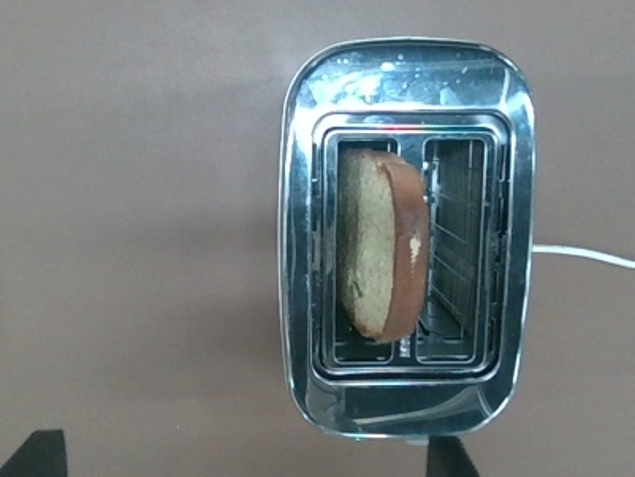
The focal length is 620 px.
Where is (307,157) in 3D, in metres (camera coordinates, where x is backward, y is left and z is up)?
(-0.365, 0.006, 0.048)

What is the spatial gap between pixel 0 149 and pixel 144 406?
0.268 m

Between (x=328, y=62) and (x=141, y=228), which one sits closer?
(x=328, y=62)

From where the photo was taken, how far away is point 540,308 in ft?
1.894

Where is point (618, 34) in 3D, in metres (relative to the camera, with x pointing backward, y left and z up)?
(-0.538, -0.262, 0.179)

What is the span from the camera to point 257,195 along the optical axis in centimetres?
54.5

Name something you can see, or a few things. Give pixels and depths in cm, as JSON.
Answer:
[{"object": "toaster", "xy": [456, 240], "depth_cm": 41.5}]

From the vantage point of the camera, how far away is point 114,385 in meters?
0.569

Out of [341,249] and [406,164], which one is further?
[341,249]

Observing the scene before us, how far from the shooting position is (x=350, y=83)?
1.170ft

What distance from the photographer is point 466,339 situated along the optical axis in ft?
1.334

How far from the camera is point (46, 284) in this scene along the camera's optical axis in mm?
549

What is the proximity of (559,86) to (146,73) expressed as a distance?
36.2 cm

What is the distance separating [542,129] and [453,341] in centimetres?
23.9

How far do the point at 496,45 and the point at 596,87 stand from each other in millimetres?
97

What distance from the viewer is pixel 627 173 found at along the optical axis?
1.837 feet

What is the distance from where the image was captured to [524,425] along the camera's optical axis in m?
0.597

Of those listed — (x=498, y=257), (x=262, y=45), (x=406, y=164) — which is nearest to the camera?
(x=406, y=164)
